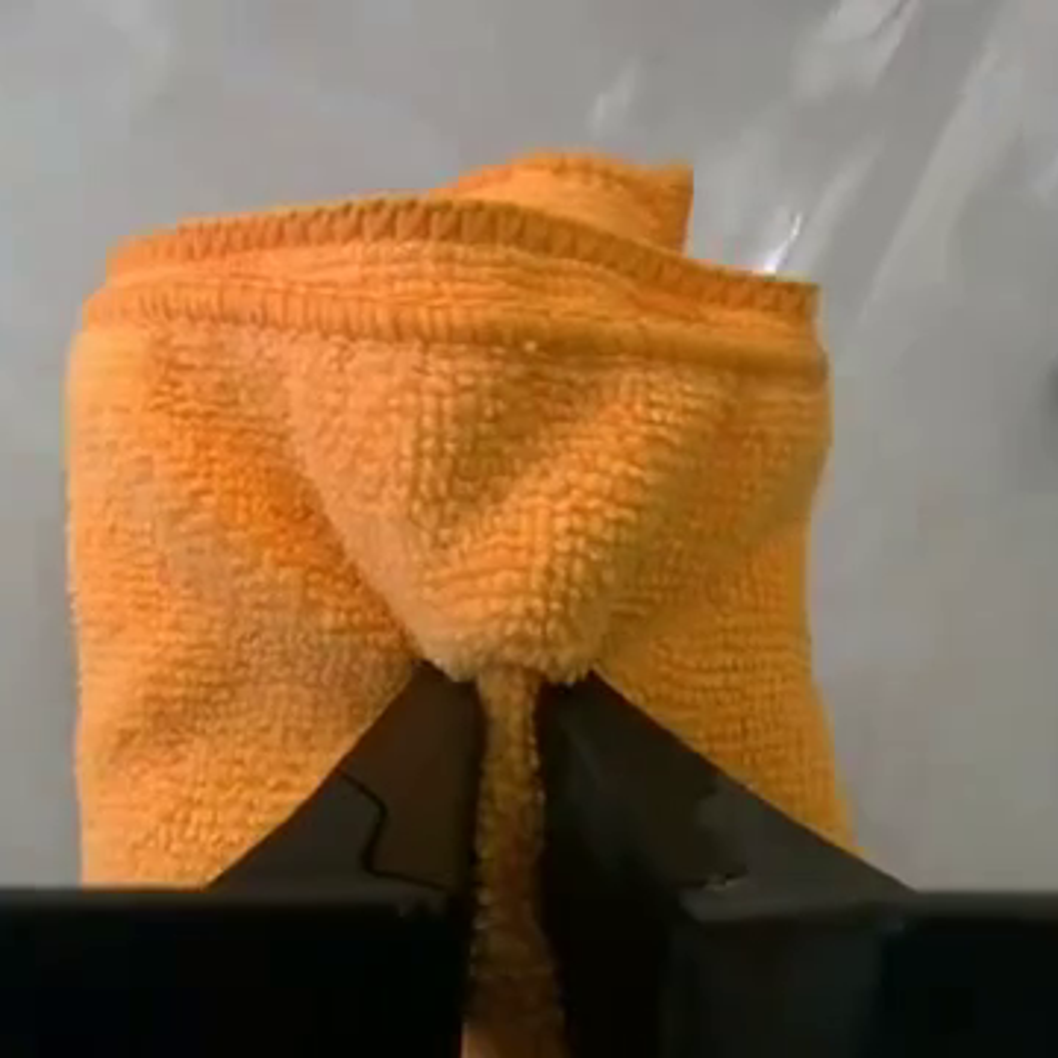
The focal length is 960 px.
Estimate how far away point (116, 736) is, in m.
0.110
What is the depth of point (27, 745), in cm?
15.2
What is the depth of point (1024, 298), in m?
0.215
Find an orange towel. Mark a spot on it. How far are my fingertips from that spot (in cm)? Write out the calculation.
Where the fingertips would meet: pixel (506, 705), depth ≈ 11.0 cm
Orange towel: pixel (448, 421), depth ≈ 9.6 cm
Ahead = object depth - fingertip depth = 9.6 - 11.0 = -1.4 cm
Right of the fingertips ≈ -0.7 cm
Down from the fingertips ≈ -3.1 cm
Total distance = sqrt(ahead^2 + right^2 + down^2) = sqrt((-1.4)^2 + (-0.7)^2 + (-3.1)^2) = 3.5 cm
